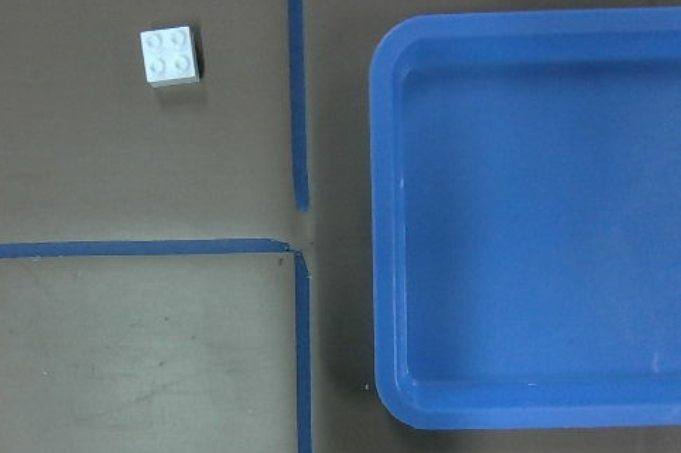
Report the point-to-point distance between the block located at column 168, row 50 and the shallow blue plastic tray located at column 551, row 146. Measure in centimeters.
A string stretched from the block located at column 168, row 50 to the shallow blue plastic tray located at column 551, row 146 would measure 25.9cm.
To grasp the block, what opening width is needed, in centimeters?
Width-wise, the block comes in at 3.3cm.
What distance separates the shallow blue plastic tray from the camera, in centimeters?
The distance between the lens and the shallow blue plastic tray is 43.1cm.
